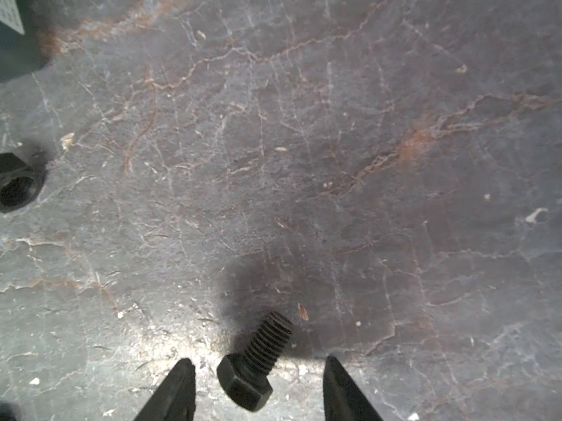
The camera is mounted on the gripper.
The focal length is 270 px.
Would turning the camera right reduce the error in centring the black nut near (x=4, y=181)?

no

If the black hex-head bolt near (x=243, y=369) should be pushed away from the black nut near (x=4, y=181), do the fingers go on its left or right side in the camera image?

left

